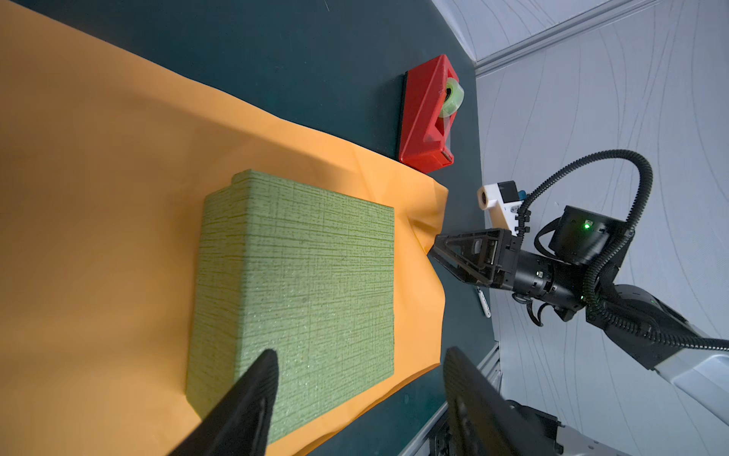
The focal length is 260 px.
1. if the hand moves 4 centimeters straight ahead, does it still fall short of the orange paper at 122,140
yes
2. Which way should I jog the tool to line it up with the orange paper at 122,140, left or right?
left
3. In the wrist cam view, is the orange paper at 122,140 up or down from where the gripper points, and by how much? [cm]
up: 6.0 centimeters
